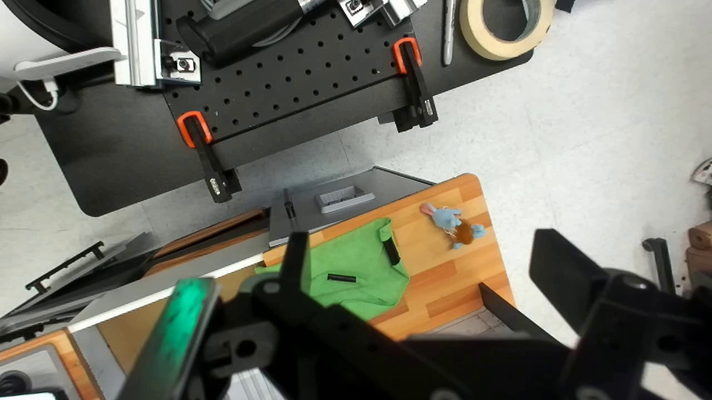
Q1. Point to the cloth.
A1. column 361, row 253

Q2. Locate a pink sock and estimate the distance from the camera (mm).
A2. This photo doesn't show any pink sock.

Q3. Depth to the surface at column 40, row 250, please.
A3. The surface at column 40, row 250 sits about 1167 mm away.

